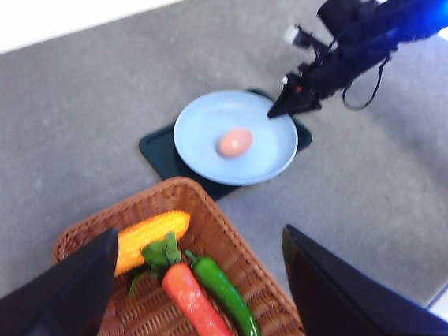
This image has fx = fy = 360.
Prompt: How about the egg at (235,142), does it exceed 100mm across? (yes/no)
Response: no

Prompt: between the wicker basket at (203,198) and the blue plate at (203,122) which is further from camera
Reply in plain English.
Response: From the camera's viewpoint, the farther of the wicker basket at (203,198) and the blue plate at (203,122) is the blue plate.

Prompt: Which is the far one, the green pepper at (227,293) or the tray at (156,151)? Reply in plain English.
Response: Ranking the green pepper at (227,293) and the tray at (156,151) by depth, the farther comes out as the tray.

